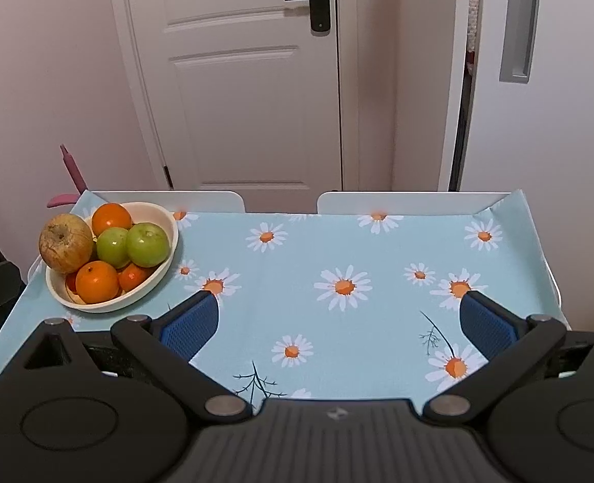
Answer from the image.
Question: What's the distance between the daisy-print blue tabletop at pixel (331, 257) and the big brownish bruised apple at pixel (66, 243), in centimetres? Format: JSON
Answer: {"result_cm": 32.3}

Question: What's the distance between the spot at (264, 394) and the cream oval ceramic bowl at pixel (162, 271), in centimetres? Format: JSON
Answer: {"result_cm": 18.9}

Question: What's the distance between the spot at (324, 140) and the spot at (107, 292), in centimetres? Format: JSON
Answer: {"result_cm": 113.3}

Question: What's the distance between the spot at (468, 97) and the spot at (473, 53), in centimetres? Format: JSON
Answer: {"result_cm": 6.5}

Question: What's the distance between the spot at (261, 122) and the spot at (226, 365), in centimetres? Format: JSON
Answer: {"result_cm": 116.7}

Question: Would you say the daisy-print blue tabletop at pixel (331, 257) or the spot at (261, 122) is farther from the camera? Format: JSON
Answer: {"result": "spot at (261, 122)"}

